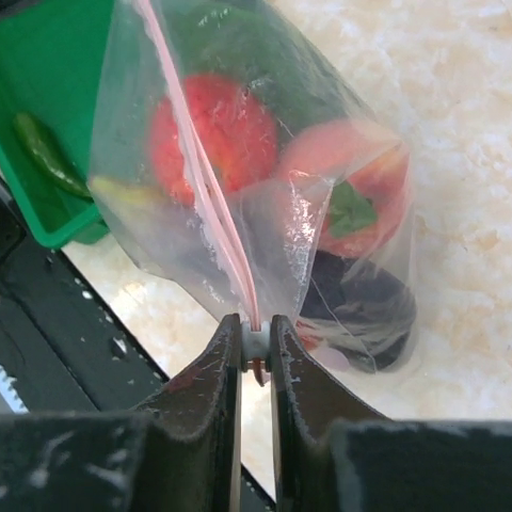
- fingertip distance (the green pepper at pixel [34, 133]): 17 in.
